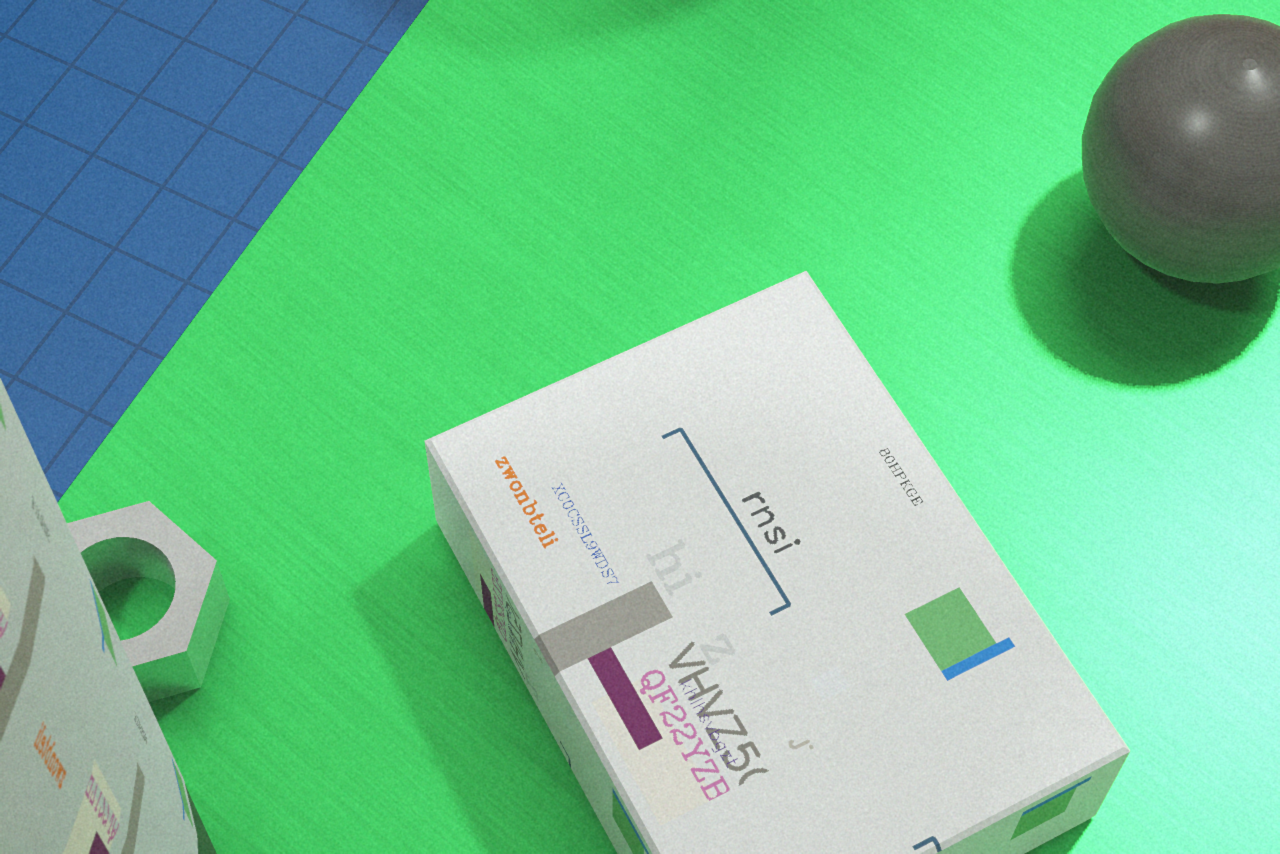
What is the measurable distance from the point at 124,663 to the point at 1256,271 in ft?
0.64

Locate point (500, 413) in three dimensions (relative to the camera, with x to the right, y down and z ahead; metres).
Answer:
(-0.020, -0.002, 0.331)

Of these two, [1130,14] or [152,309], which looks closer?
[152,309]

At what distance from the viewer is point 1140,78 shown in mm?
351

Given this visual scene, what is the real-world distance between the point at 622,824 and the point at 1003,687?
5.6 centimetres

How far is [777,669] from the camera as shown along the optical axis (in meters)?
0.31

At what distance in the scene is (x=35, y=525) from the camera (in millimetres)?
203

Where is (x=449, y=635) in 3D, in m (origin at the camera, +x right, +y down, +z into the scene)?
(-0.029, 0.032, 0.342)

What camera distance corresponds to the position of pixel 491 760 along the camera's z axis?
1.091ft

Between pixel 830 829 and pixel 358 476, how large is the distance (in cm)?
10.0

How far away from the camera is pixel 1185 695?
339mm

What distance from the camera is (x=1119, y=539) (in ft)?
1.15

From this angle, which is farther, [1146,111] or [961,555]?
[1146,111]

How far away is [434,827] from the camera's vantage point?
32.7cm

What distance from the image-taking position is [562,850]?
326mm

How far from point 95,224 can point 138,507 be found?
0.210 feet

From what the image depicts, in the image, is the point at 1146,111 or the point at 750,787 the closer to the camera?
the point at 750,787

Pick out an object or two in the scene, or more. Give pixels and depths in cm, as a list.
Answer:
- ball [1191,149]: 34.3 cm
